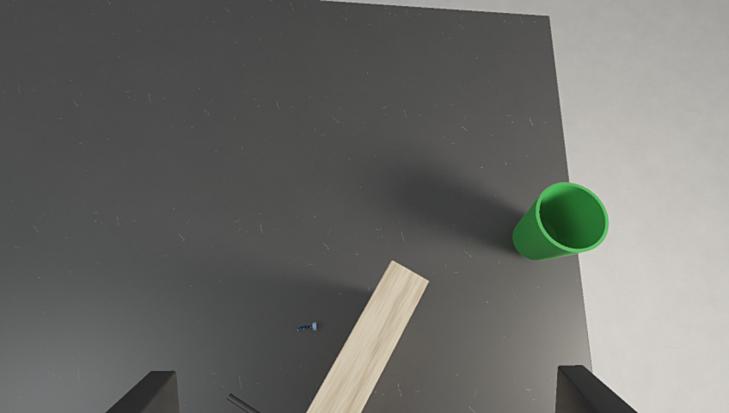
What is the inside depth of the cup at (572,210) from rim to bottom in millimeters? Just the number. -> 74
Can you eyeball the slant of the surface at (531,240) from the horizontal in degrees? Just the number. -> 83
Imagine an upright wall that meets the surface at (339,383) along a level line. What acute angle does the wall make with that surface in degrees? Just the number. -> 90
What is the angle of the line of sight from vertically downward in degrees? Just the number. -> 19
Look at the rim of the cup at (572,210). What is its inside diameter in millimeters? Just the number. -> 60
